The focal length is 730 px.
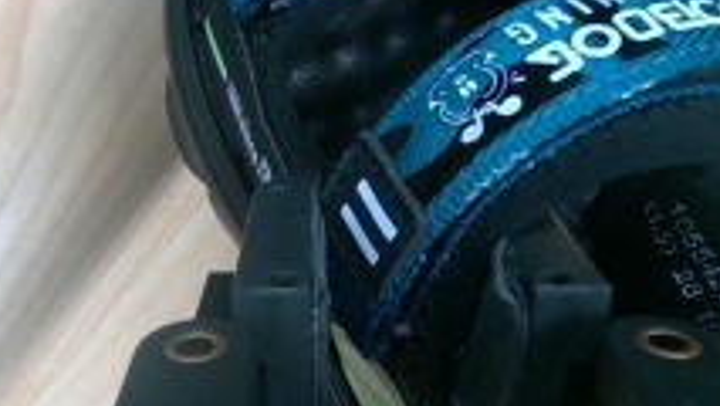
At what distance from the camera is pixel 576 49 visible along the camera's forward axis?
0.09 m

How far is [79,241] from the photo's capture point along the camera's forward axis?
21.7 cm

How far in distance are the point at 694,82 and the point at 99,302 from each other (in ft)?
0.59

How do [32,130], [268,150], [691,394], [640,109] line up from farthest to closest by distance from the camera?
[32,130], [268,150], [640,109], [691,394]

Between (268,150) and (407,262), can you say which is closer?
(407,262)

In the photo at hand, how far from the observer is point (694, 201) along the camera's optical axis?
10.4 cm

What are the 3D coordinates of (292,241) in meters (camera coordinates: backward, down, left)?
(-0.091, 0.005, 0.009)

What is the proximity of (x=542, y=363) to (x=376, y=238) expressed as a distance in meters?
0.03

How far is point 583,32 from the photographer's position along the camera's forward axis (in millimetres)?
95

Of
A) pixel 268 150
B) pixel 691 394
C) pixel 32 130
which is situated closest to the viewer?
pixel 691 394

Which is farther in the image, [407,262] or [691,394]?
[407,262]

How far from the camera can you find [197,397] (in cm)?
6.8

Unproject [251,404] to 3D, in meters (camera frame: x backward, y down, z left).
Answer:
(-0.068, 0.019, 0.010)

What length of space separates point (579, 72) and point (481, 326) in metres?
0.03

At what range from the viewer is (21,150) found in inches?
8.49

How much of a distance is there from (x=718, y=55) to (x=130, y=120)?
171mm

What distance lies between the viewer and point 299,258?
3.45 inches

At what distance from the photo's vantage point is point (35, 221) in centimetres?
21.5

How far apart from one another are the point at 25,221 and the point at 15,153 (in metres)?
0.02

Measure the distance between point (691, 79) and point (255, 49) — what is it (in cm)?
6.4

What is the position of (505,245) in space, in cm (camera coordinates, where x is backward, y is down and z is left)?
(-9.0, 0.5, -1.8)

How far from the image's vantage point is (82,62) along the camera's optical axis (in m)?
0.22
